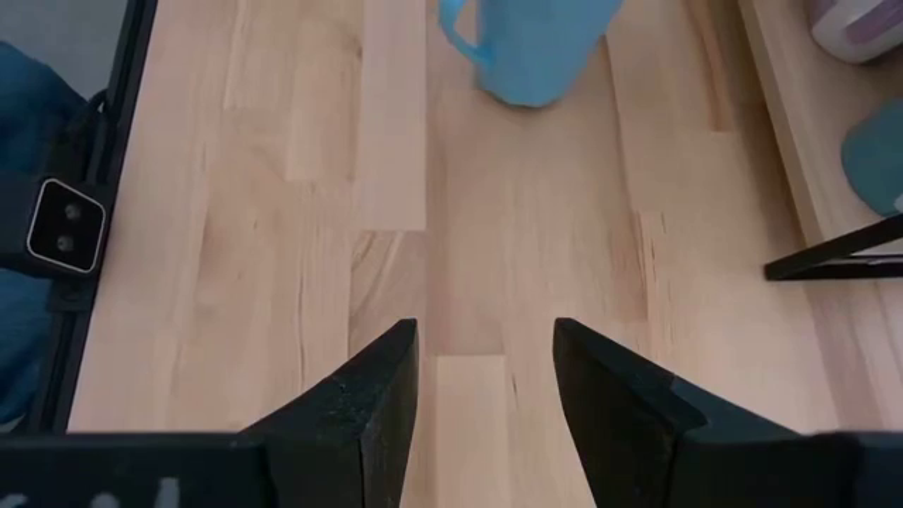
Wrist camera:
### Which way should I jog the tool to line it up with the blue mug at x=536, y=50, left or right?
Right, judging by the image.

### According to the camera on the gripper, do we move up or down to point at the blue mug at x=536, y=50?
Should be up.

